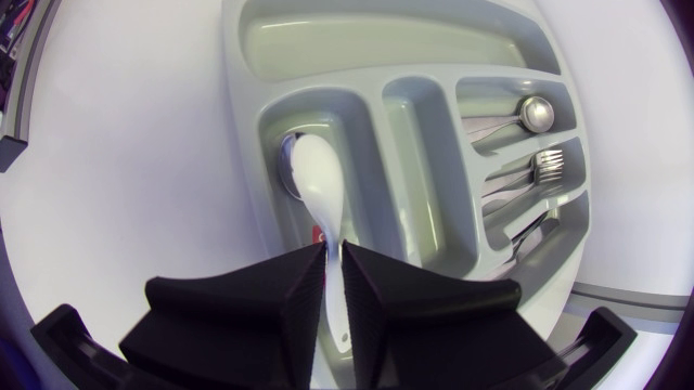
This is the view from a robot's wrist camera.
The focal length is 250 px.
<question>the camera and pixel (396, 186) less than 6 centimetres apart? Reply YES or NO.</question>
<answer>NO</answer>
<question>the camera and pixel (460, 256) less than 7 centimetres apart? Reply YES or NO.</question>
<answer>NO</answer>
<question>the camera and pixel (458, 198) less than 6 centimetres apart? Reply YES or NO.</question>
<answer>NO</answer>
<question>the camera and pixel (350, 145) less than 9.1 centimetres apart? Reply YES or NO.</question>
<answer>NO</answer>
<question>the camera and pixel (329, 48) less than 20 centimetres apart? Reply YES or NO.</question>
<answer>YES</answer>
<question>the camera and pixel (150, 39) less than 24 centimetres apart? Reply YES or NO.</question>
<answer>YES</answer>
